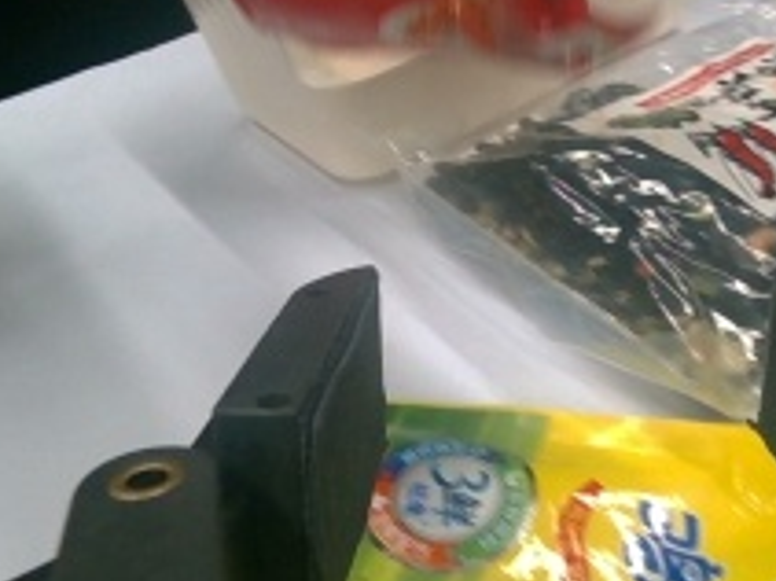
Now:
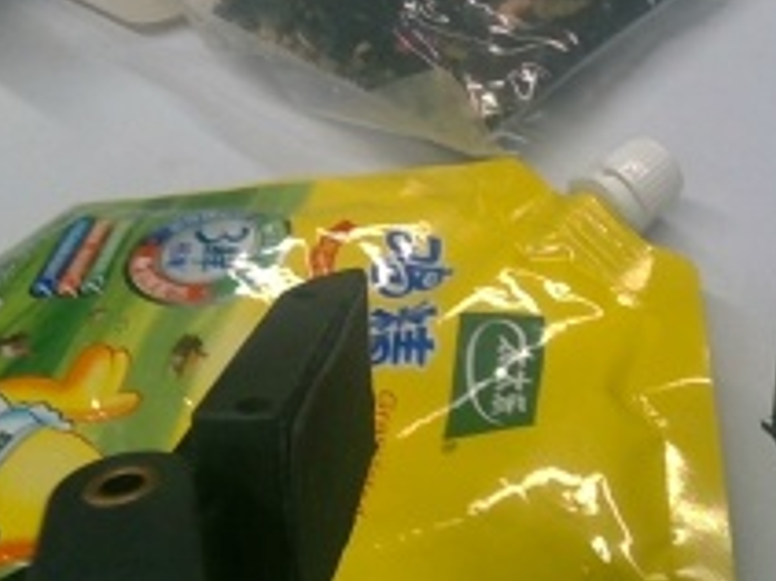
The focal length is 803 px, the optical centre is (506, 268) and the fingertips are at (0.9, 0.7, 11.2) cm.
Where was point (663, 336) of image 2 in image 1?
out of view
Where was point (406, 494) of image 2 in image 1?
out of view
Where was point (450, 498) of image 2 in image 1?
out of view
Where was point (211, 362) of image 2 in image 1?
out of view
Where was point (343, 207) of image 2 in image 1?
[585, 457]
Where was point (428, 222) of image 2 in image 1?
[682, 495]
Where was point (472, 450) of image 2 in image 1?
out of view
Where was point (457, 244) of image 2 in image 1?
[720, 531]
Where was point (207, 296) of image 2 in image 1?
[452, 559]
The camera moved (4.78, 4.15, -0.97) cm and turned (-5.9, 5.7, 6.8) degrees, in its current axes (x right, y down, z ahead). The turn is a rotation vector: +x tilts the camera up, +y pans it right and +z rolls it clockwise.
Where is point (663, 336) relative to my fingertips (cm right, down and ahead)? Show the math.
Match in image 1: out of view, so can't triangulate
Depth ≈ 16.7 cm
Right of the camera = (x − centre x) × depth / focal length = (663 − 506) × 16.7 / 803 = 3.3 cm
Down from the camera = (y − centre y) × depth / focal length = (336 − 268) × 16.7 / 803 = 1.4 cm
From the fingertips = (right, down, depth) − fingertips = (3.3, 1.4, 16.7) − (0.9, 0.7, 11.2) = (2.4, 0.7, 5.5) cm
Between the fingers? no
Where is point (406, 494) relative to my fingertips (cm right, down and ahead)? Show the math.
Match in image 1: out of view, so can't triangulate
Depth ≈ 14.8 cm
Right of the camera = (x − centre x) × depth / focal length = (406 − 506) × 14.8 / 803 = -1.8 cm
Down from the camera = (y − centre y) × depth / focal length = (494 − 268) × 14.8 / 803 = 4.2 cm
From the fingertips = (right, down, depth) − fingertips = (-1.8, 4.2, 14.8) − (0.9, 0.7, 11.2) = (-2.7, 3.5, 3.6) cm
Between the fingers? no
